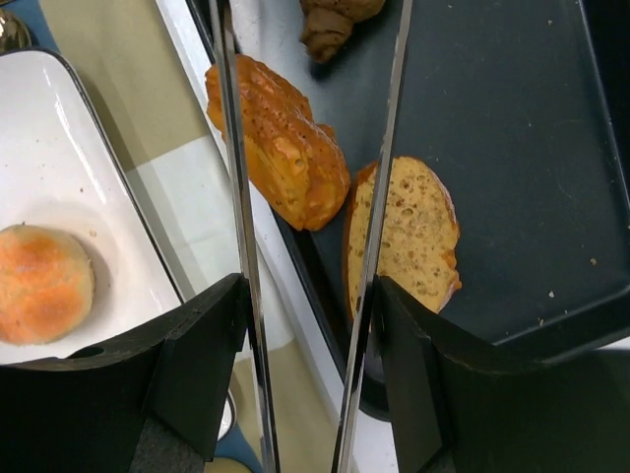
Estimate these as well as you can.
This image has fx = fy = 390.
1. Are the gripper fingertips closer than 7 cm to the bread slice at pixel (404, 232)? True or false?
false
2. Are the gripper fingertips closer than 10 cm to the black tray at pixel (512, 148)? True or false?
false
3. Are the gripper fingertips closer than 20 cm to the long golden roll at pixel (282, 143)? True or false?
true
4. Are the gripper fingertips closer than 20 cm to the dark brown pastry at pixel (335, 19)? True or false?
true
